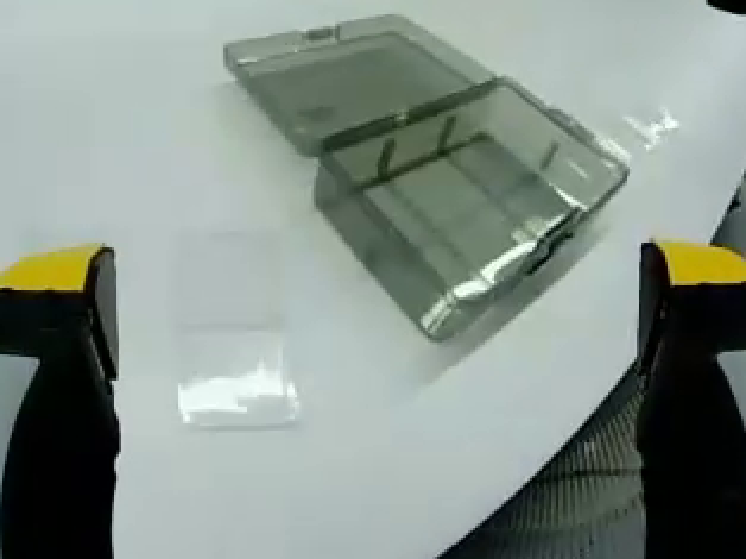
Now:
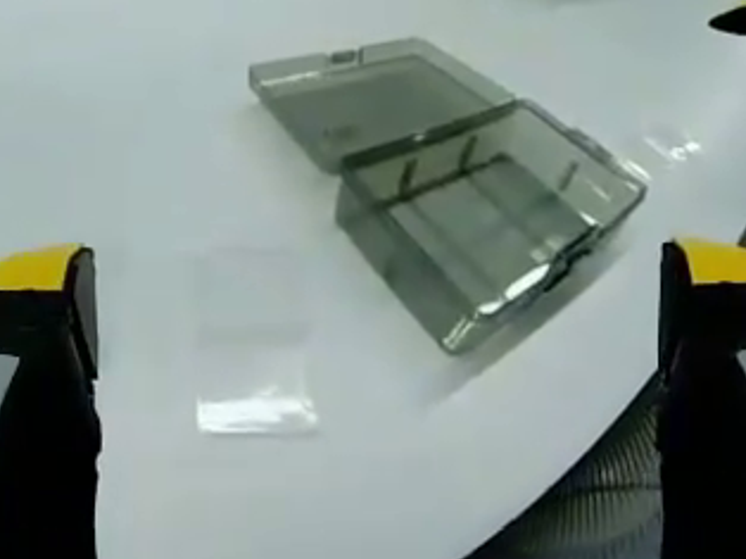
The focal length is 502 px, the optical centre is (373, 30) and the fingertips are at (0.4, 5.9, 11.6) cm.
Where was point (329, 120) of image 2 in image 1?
[307, 99]
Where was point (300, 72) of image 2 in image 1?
[277, 50]
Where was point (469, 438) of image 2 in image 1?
[452, 428]
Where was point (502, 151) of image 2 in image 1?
[482, 130]
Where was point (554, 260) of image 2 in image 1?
[536, 244]
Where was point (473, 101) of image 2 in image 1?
[453, 79]
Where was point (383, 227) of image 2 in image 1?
[362, 209]
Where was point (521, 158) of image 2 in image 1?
[501, 137]
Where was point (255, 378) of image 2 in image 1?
[239, 365]
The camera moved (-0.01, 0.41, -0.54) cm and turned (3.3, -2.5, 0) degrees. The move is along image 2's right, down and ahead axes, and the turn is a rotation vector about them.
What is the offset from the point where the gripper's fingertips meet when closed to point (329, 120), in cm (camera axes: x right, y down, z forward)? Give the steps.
Same point in image 1: (307, 99)
Lens distortion: small
With the camera's turn undone = (307, 99) rotated by (-3.3, 2.5, 0) degrees = (329, 128)
Disparity in y = 128 − 120 = 8 px, too small to triangulate
Estimated depth ≈ 31.7 cm
Right of the camera = (x − centre x) × depth ÷ focal length = (329 − 373) × 31.7 ÷ 502 = -2.8 cm
Down from the camera = (y − centre y) × depth ÷ focal length = (120 − 30) × 31.7 ÷ 502 = 5.7 cm
From the fingertips = (right, down, depth) − fingertips = (-2.8, 5.7, 31.7) − (0.4, 5.9, 11.6) = (-3.2, -0.2, 20.1) cm
Between the fingers? no
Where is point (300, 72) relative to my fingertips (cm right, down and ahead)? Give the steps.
Same point in image 1: (277, 50)
Lens distortion: small
With the camera's turn undone = (277, 50) rotated by (-3.3, 2.5, 0) degrees = (299, 79)
Disparity in y = 79 − 72 = 7 px, too small to triangulate
Estimated depth ≈ 36.1 cm
Right of the camera = (x − centre x) × depth ÷ focal length = (300 − 373) × 36.1 ÷ 502 = -5.2 cm
Down from the camera = (y − centre y) × depth ÷ focal length = (72 − 30) × 36.1 ÷ 502 = 3.0 cm
From the fingertips = (right, down, depth) − fingertips = (-5.2, 3.0, 36.1) − (0.4, 5.9, 11.6) = (-5.6, -2.9, 24.5) cm
Between the fingers? no
